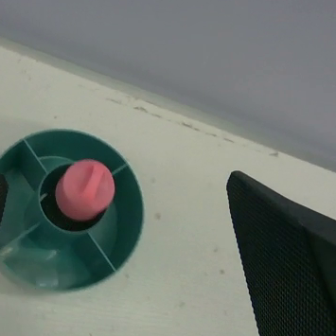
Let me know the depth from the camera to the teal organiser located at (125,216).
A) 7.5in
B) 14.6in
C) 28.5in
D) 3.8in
B
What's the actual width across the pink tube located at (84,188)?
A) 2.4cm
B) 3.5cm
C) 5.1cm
C
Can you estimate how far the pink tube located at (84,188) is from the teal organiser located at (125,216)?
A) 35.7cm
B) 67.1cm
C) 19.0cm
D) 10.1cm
D
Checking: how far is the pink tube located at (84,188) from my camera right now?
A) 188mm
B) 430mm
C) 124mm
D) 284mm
D
